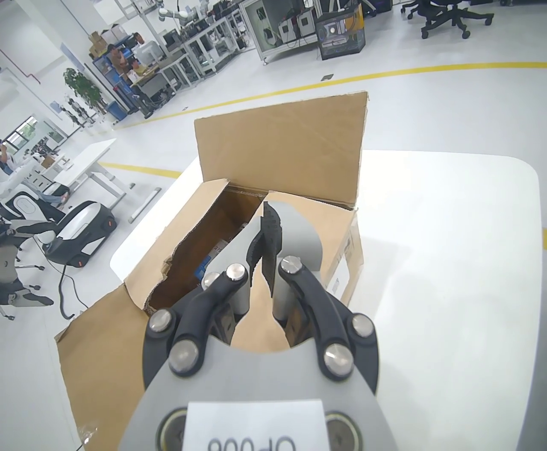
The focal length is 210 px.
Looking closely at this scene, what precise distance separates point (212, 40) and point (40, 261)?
4.915 meters

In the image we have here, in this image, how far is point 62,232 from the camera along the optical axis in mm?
1815

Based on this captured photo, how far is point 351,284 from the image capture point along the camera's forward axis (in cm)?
30.7

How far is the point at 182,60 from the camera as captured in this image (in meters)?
4.141

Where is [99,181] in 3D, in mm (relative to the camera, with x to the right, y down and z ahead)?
(-1781, -402, 2178)

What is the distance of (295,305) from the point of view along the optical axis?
3.24 inches

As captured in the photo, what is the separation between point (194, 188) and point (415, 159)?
665 mm

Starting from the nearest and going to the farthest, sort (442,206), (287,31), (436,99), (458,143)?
(442,206), (458,143), (436,99), (287,31)

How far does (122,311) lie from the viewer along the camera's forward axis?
0.295 meters

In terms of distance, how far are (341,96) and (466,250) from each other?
302mm

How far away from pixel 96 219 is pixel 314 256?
94.92 inches

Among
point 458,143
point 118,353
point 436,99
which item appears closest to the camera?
point 118,353

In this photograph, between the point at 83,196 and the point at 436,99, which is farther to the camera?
the point at 83,196

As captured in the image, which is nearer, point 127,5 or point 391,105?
point 391,105

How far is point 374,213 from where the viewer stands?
1.286 ft

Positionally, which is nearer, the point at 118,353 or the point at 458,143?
the point at 118,353

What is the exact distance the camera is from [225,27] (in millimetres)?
4092

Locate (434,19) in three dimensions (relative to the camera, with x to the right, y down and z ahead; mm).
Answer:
(1670, -1949, 1719)

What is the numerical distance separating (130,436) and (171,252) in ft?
0.969

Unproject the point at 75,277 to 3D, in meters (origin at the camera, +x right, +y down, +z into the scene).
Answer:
(-1.767, 0.552, 1.860)

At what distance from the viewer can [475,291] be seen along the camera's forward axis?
0.258 m

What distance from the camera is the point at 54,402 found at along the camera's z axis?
3.831ft

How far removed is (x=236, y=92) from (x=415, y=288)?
338.2 centimetres
